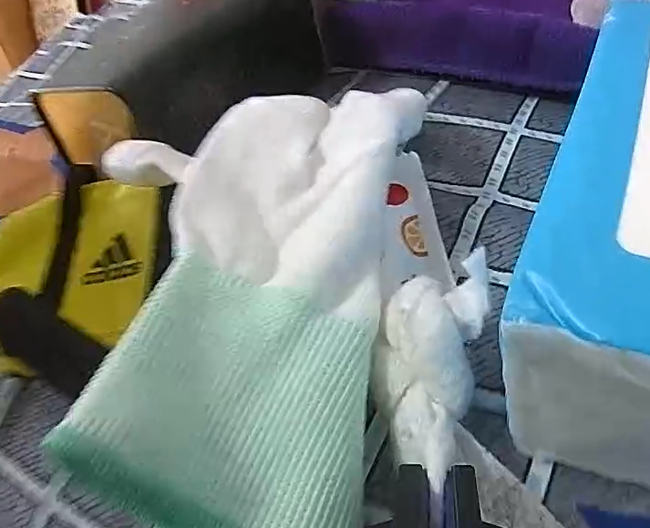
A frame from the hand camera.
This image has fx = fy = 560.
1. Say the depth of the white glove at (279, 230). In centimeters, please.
14.1
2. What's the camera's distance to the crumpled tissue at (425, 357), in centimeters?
12.2
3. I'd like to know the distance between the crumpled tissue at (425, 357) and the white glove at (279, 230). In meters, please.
0.049
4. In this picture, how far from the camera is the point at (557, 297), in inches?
3.5
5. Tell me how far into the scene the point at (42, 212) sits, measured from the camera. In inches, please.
7.7
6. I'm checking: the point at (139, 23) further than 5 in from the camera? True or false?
true
